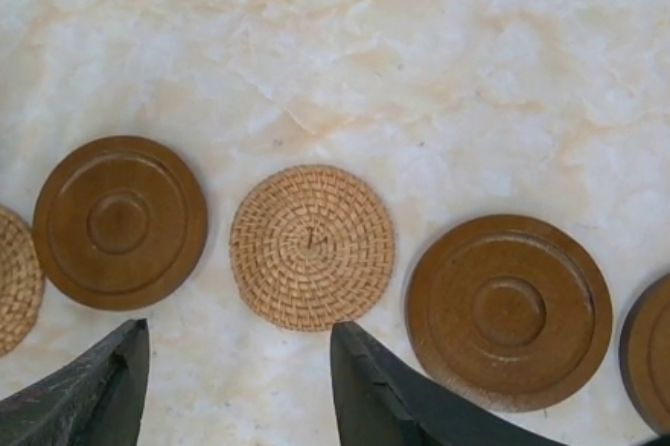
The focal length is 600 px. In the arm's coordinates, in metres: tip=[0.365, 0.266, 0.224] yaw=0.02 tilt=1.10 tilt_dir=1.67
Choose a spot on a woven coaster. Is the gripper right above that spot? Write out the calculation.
Woven coaster: at (312, 245)
Going straight down, the gripper lands at: (291, 362)
Error right in the image ≈ 0.013 m
Error up in the image ≈ 0.067 m
Image right, in the arm's axes = (cos(yaw), sin(yaw)) = (cos(0.02), sin(0.02)) = (1.000, 0.020)
Image up, in the arm's axes = (-sin(yaw), cos(yaw)) = (-0.020, 1.000)
Move = error right * image right + error up * image up = 0.013 * (1.000, 0.020) + 0.067 * (-0.020, 1.000) = (0.012, 0.067) m
New position = tip + move = (0.365, 0.266) + (0.012, 0.067) = (0.377, 0.333) m
Length of the move = sqrt(0.012^2 + 0.067^2) = 0.068 m
Lined up (within 0.02 m)? 0.068 >= 0.02, so no
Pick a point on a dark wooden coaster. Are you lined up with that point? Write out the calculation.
Dark wooden coaster: at (509, 309)
Going straight down, the gripper lands at: (291, 362)
Error right in the image ≈ 0.123 m
Error up in the image ≈ 0.029 m
Image right, in the arm's axes = (cos(yaw), sin(yaw)) = (cos(0.02), sin(0.02)) = (1.000, 0.020)
Image up, in the arm's axes = (-sin(yaw), cos(yaw)) = (-0.020, 1.000)
Move = error right * image right + error up * image up = 0.123 * (1.000, 0.020) + 0.029 * (-0.020, 1.000) = (0.122, 0.031) m
New position = tip + move = (0.365, 0.266) + (0.122, 0.031) = (0.487, 0.297) m
Length of the move = sqrt(0.122^2 + 0.031^2) = 0.126 m
Lined up (within 0.02 m)? 0.126 >= 0.02, so no
